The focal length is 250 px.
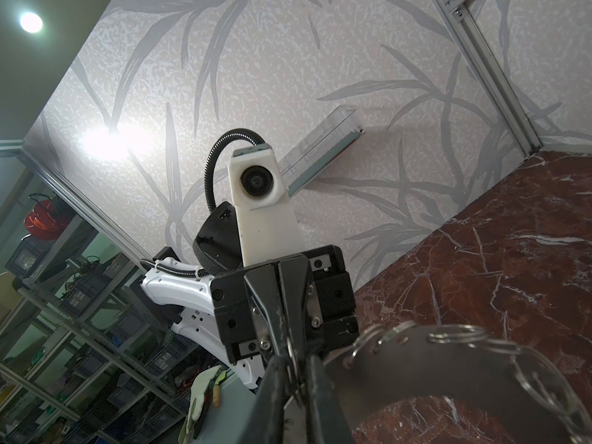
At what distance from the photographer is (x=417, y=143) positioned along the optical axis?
682 millimetres

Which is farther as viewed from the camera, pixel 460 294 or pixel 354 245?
pixel 354 245

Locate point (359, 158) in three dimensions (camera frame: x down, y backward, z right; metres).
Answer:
(-0.165, -0.696, 0.174)

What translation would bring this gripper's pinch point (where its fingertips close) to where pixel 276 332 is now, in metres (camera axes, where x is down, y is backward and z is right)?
(-0.003, -0.022, -0.006)

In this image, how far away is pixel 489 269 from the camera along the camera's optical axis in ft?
1.576

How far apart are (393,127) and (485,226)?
31.3cm

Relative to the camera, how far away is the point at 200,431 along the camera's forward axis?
76.8 cm

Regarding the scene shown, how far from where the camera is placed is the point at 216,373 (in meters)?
0.932

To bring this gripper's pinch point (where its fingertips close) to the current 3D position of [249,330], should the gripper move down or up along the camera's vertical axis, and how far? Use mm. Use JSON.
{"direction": "down", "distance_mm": 22}

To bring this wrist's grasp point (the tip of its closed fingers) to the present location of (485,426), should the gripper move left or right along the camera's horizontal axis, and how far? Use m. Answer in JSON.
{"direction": "right", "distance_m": 0.249}

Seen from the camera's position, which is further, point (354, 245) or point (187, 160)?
point (354, 245)

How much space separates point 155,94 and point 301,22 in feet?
1.337

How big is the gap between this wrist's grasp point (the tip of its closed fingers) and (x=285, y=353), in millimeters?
11

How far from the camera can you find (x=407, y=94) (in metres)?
0.647

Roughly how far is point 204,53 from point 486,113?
2.413 feet

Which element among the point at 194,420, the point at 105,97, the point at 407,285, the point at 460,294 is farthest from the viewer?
the point at 194,420

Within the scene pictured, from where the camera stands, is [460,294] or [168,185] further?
[168,185]

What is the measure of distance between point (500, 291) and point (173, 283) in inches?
21.40

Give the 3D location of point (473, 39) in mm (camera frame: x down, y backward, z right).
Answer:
(-393, -585, 407)

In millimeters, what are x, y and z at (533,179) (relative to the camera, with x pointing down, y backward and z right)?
(-88, -563, 526)

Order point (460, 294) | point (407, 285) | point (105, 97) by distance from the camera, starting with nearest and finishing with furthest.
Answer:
1. point (460, 294)
2. point (407, 285)
3. point (105, 97)

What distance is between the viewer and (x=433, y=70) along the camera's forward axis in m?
0.629

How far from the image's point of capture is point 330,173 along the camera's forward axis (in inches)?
27.90

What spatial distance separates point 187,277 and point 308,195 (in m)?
0.427

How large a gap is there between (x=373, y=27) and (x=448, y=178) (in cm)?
41.6

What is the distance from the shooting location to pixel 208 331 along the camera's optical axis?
1.492 feet

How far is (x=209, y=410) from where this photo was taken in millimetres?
818
